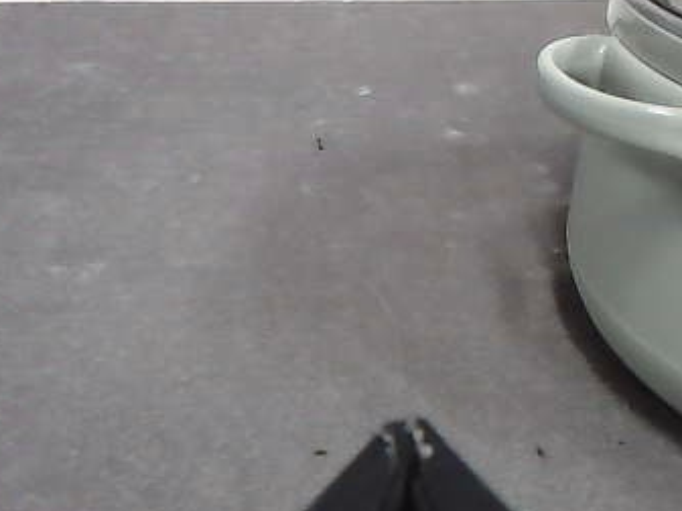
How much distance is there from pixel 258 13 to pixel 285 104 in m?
0.194

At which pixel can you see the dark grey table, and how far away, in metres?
[106,242], 0.429 metres

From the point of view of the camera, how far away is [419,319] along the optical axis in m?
0.369

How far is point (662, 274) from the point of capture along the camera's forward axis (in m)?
0.276

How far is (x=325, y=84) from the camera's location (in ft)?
1.958

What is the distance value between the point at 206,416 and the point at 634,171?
165 mm

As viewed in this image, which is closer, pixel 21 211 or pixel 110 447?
pixel 110 447

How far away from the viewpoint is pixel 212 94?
1.926ft

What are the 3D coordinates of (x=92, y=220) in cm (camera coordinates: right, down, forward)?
(-11.8, -1.7, 44.9)

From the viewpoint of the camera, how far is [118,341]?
14.26 inches

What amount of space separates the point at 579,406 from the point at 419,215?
15.0 cm

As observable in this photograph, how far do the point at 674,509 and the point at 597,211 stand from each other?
0.101 metres

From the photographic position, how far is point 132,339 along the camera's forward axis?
363 millimetres

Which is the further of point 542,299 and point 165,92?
point 165,92

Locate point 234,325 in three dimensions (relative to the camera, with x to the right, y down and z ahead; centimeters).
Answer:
(-4.2, 2.8, 37.0)

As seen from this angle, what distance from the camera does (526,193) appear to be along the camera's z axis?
1.512 ft

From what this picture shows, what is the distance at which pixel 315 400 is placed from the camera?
1.079ft
